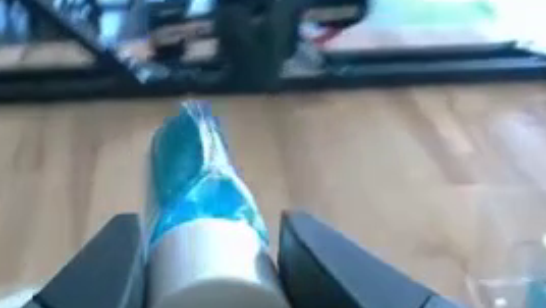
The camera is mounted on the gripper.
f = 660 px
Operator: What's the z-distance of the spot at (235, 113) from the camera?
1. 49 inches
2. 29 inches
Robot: 2
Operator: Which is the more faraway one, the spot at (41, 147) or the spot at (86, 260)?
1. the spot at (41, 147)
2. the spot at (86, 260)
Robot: 1
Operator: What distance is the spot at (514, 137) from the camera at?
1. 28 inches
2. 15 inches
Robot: 1
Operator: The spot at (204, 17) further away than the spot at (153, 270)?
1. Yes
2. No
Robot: 1
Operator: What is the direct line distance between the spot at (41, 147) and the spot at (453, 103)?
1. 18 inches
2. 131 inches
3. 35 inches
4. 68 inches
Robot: 1
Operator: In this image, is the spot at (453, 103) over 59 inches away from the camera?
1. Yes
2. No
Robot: 2
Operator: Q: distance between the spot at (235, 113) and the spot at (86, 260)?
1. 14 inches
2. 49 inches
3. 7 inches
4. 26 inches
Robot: 4
